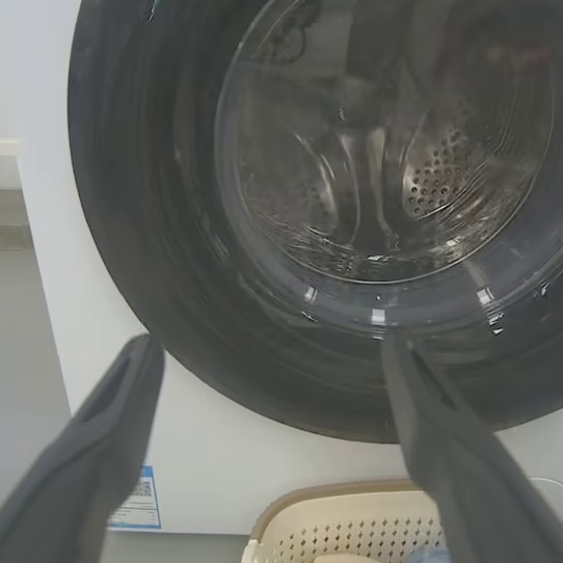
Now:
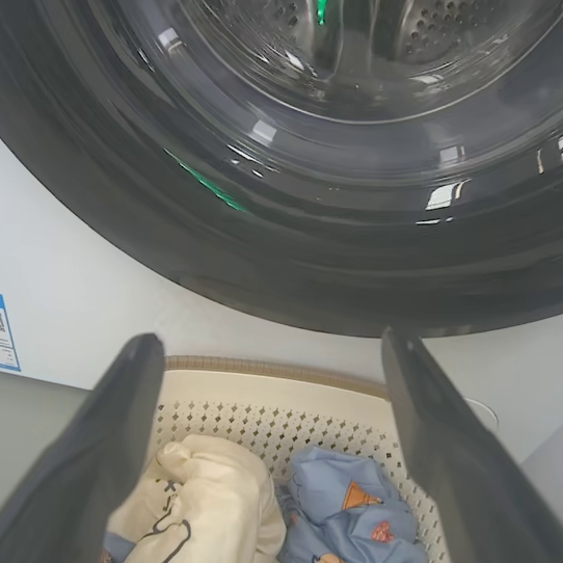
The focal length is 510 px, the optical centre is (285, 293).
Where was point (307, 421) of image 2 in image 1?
[413, 525]
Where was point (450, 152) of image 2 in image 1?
[482, 293]
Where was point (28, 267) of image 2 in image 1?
[172, 439]
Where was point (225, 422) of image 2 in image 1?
[344, 539]
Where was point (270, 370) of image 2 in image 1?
[375, 486]
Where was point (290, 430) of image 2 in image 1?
[399, 536]
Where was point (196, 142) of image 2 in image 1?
[303, 328]
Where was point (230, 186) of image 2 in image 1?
[331, 353]
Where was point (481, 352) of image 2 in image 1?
[542, 436]
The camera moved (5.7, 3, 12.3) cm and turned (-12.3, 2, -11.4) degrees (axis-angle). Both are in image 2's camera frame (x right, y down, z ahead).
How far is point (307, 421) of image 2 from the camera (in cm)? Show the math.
Match in image 1: (413, 525)
Lens distortion: small
Corrected for the turn = (413, 525) rotated by (12.3, -2, 11.4) degrees = (352, 419)
Shift in x = 352 − 307 = 45 px
Pixels from centre = 352 − 285 = 67 px
Depth = (focal length × move right − pixels from centre × move ahead) ÷ shift = (510 × 5.7 − 67 × 12.3) ÷ 45 = (2907 − 824.1) ÷ 45 = 2082.9 ÷ 45 = 46.3 cm
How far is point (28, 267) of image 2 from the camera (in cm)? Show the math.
Match in image 1: (172, 439)
Lens distortion: small
Corrected for the turn = (172, 439) rotated by (12.3, -2, 11.4) degrees = (142, 301)
Shift in x = 142 − 28 = 114 px
Pixels from centre = 142 − 285 = -143 px
Depth = (focal length × move right − pixels from centre × move ahead) ÷ shift = (510 × 5.7 − (-143) × 12.3) ÷ 114 = (2907 − (-1758.9)) ÷ 114 = 4665.9 ÷ 114 = 40.9 cm
